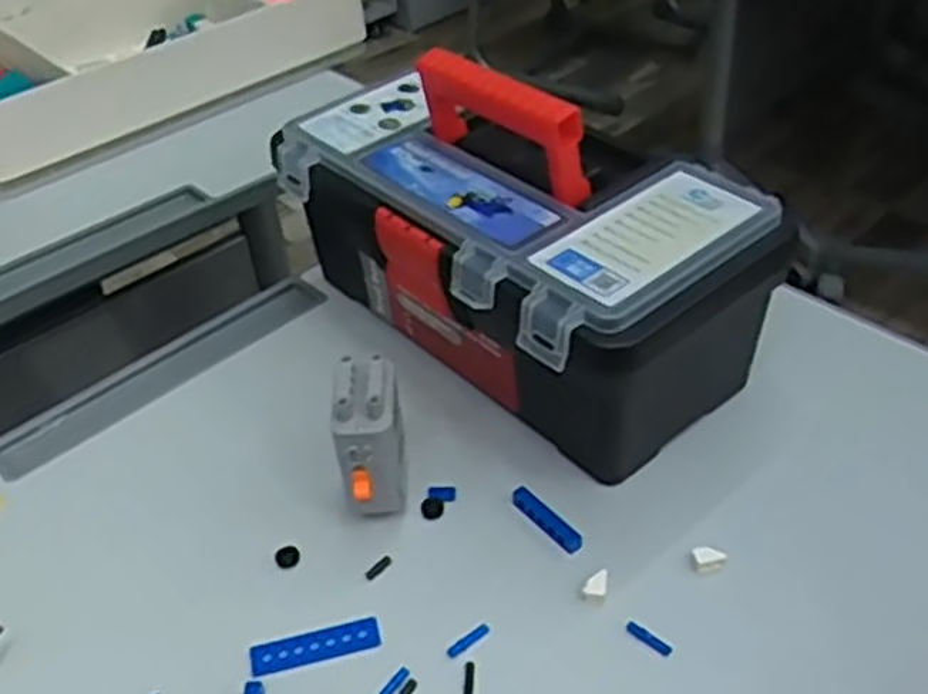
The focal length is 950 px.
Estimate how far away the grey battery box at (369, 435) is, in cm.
51.0
